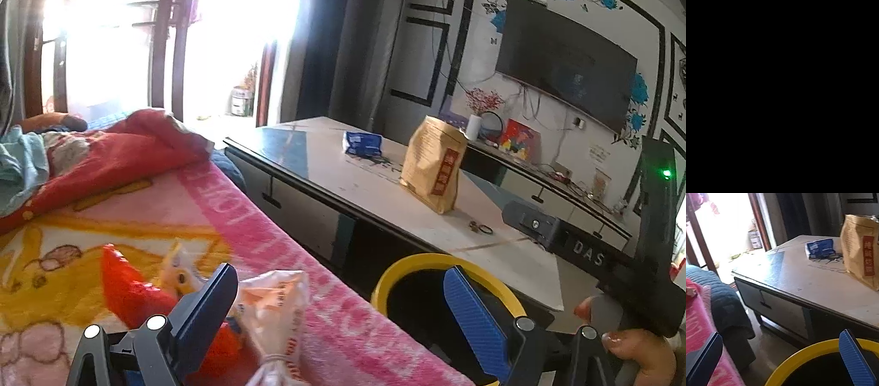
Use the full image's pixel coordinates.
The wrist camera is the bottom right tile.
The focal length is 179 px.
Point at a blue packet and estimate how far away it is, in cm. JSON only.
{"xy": [819, 247], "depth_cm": 94.3}
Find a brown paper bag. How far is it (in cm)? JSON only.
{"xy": [864, 253], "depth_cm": 53.6}
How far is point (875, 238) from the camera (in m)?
0.497
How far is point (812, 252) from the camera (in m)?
0.941
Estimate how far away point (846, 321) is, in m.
0.514
